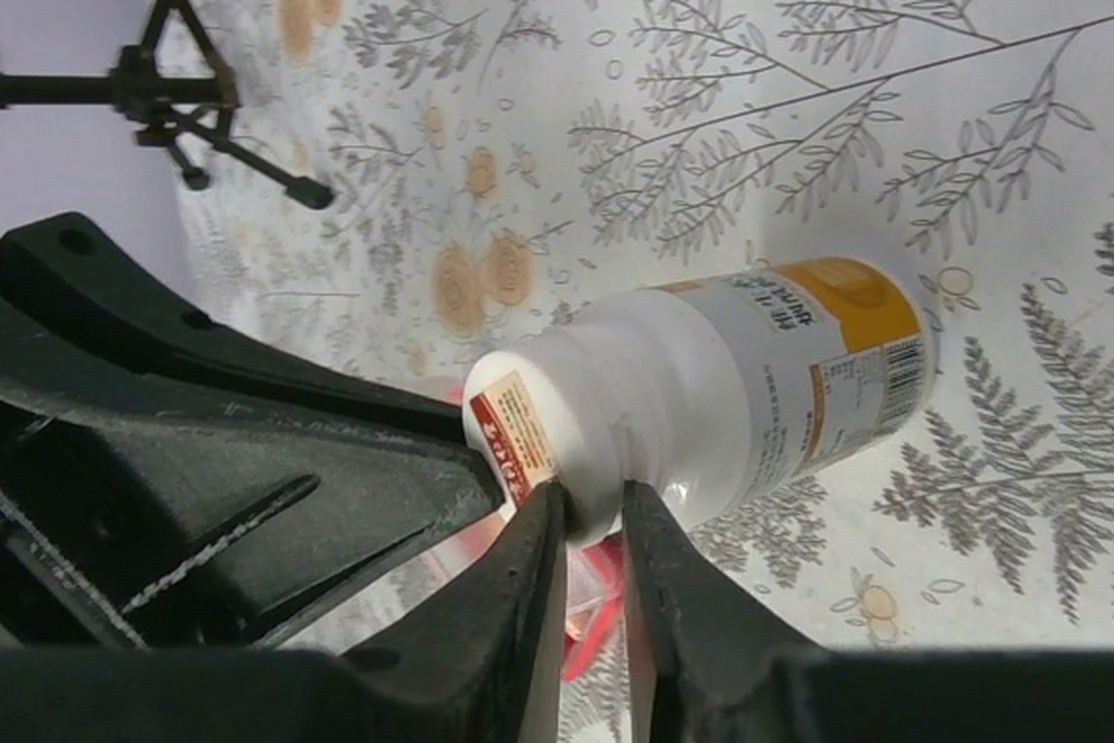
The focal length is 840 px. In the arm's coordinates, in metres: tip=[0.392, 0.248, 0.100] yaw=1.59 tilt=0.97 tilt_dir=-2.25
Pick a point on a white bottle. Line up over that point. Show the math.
White bottle: at (716, 384)
Going straight down, the gripper lands at: (894, 383)
Error right in the picture: about 0.005 m (as if seen from straight overhead; perspective puts the point's pixel left of the landing spot)
Error up in the picture: about 0.017 m
Picture right, in the arm's axes = (cos(yaw), sin(yaw)) = (cos(1.59), sin(1.59)) = (-0.019, 1.000)
Picture up, in the arm's axes = (-sin(yaw), cos(yaw)) = (-1.000, -0.019)
Move = error right * picture right + error up * picture up = 0.005 * (-0.019, 1.000) + 0.017 * (-1.000, -0.019) = (-0.017, 0.005) m
Goal = tip + move = (0.392, 0.248) + (-0.017, 0.005) = (0.375, 0.253) m
Distance to move = sqrt((-0.017)^2 + 0.005^2) = 0.018 m
Already lined up (within 0.02 m)? 0.018 < 0.02, so yes
